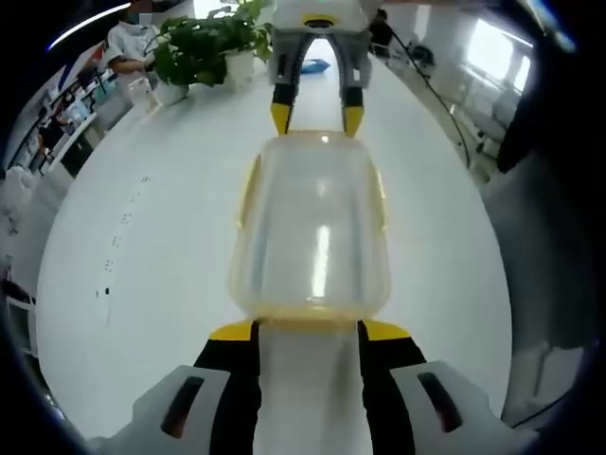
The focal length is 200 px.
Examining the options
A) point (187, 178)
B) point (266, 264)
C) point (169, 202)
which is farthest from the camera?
point (187, 178)

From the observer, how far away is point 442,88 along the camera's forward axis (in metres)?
2.150

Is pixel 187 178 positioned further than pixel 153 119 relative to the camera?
No

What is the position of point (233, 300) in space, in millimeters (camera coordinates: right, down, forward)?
(-75, 72, 180)

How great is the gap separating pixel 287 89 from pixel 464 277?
29.6 cm

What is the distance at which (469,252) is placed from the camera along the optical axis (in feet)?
0.672

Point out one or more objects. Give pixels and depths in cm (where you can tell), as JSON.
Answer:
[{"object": "white desk", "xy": [142, 284], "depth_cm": 18.0}, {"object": "clear container", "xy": [313, 227]}]

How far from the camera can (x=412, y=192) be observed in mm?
250

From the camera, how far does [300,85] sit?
0.431m

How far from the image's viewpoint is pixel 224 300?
0.181 meters

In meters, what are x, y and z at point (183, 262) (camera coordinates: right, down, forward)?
(-0.146, 0.040, 0.199)

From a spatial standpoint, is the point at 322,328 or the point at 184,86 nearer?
the point at 322,328

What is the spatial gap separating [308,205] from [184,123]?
15.36 inches

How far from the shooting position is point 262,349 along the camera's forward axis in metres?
0.158

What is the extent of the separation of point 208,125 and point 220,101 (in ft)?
0.411

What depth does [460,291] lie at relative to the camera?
18.1cm

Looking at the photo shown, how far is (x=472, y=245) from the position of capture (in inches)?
8.24

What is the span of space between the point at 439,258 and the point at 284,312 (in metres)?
0.186
